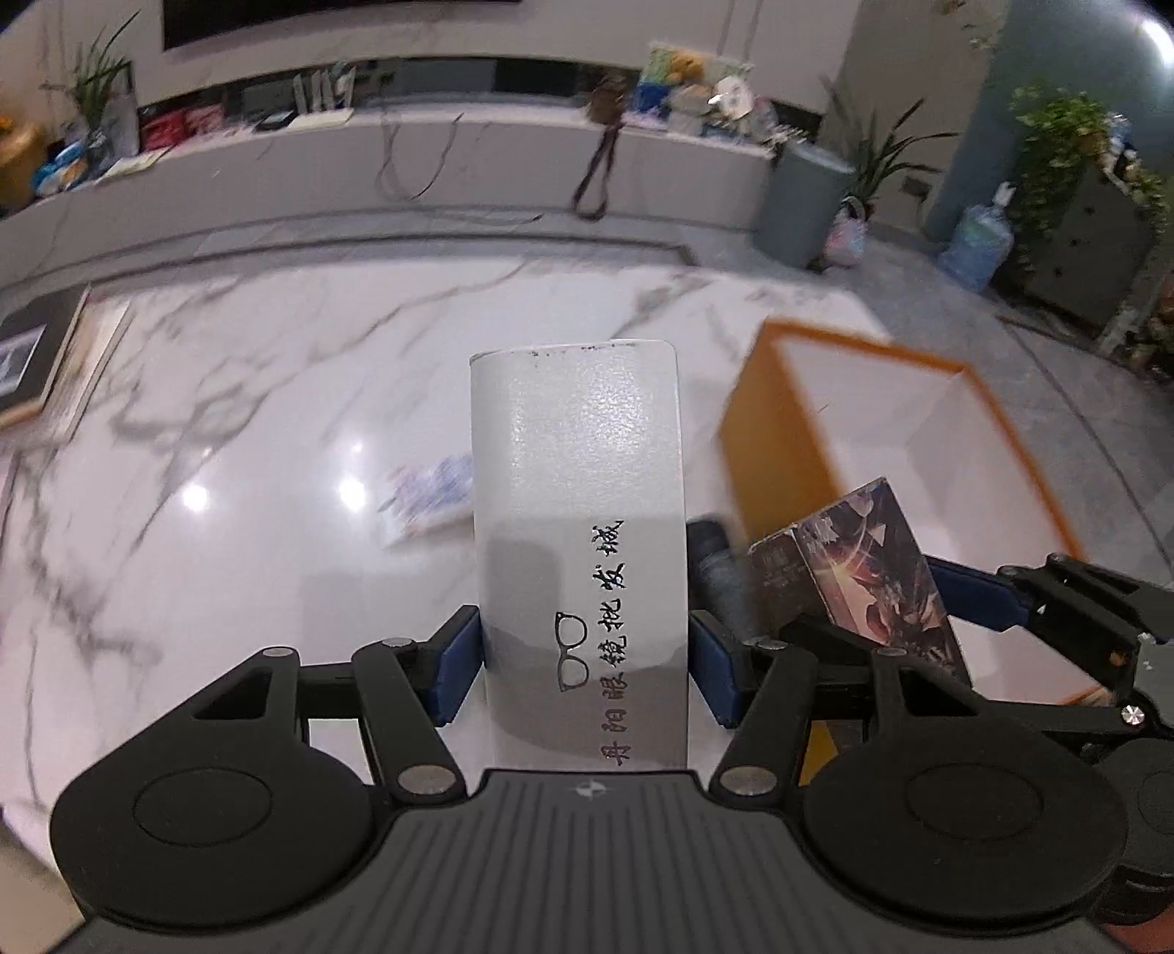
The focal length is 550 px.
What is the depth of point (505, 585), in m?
0.14
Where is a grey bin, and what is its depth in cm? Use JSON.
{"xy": [808, 183], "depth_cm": 144.1}
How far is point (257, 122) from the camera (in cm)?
127.0
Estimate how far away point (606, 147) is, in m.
1.49
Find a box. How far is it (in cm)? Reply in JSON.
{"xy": [577, 428], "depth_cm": 13.3}
